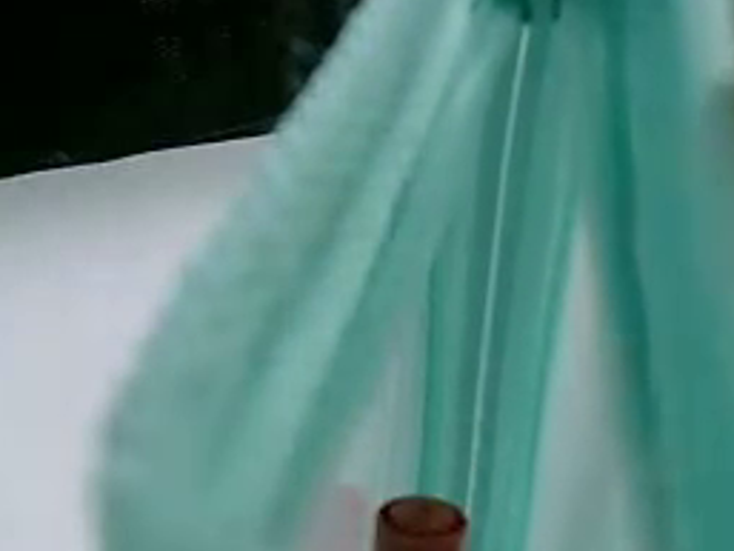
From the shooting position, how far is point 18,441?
372mm

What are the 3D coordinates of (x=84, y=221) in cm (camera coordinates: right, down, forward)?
(-10.0, -1.9, 46.5)

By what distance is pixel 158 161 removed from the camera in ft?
1.64

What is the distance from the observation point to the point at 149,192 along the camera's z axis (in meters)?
0.48

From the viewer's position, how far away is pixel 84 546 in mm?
336

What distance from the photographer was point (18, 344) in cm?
40.9

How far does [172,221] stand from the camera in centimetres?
46.4

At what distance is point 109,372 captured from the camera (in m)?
0.40

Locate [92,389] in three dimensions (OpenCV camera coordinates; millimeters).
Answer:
(-83, 35, 390)

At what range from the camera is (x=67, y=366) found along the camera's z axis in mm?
399

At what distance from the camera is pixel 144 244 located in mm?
453
